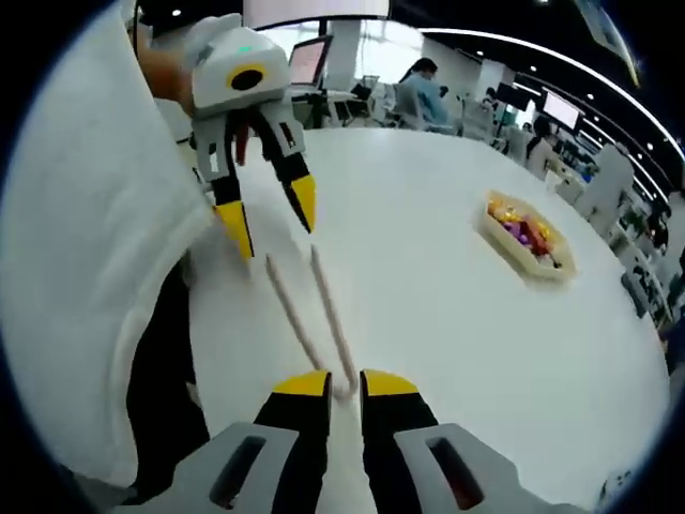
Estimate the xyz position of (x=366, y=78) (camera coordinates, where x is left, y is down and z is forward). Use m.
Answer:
(-0.241, -2.222, 2.016)

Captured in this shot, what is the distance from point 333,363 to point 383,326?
5.4cm

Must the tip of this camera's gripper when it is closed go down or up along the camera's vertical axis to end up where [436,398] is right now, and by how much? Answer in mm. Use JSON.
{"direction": "down", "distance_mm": 48}

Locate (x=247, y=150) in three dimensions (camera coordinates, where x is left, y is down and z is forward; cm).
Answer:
(23.2, -27.1, 44.9)

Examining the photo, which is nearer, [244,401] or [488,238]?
[244,401]

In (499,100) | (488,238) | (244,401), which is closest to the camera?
(244,401)

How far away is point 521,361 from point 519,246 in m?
0.156

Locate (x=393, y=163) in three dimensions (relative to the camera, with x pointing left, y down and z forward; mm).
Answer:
(-99, -214, 436)

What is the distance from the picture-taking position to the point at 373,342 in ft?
0.576

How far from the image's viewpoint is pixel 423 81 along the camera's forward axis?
1305 millimetres

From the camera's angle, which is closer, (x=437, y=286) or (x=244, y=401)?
(x=244, y=401)

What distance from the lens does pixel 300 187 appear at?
0.179m

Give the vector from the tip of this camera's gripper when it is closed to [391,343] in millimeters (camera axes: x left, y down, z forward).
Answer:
(-25, 9, 48)

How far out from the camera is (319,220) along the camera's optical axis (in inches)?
10.91

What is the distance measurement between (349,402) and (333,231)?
0.605 feet

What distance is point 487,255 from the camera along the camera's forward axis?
26.4cm

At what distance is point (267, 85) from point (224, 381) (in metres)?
0.230

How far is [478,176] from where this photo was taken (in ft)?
1.566

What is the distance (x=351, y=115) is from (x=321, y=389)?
258.7 centimetres

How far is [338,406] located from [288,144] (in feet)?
0.689

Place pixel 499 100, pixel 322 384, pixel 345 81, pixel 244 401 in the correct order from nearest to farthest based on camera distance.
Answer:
pixel 322 384, pixel 244 401, pixel 499 100, pixel 345 81

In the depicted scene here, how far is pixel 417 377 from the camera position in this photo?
156 mm

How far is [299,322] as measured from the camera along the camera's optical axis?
181 mm

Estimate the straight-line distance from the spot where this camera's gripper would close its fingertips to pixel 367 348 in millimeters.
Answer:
46

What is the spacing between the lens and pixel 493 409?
13.2 centimetres

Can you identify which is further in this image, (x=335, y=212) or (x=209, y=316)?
(x=335, y=212)

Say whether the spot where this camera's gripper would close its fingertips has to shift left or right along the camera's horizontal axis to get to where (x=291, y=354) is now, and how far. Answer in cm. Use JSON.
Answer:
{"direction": "left", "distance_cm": 5.3}
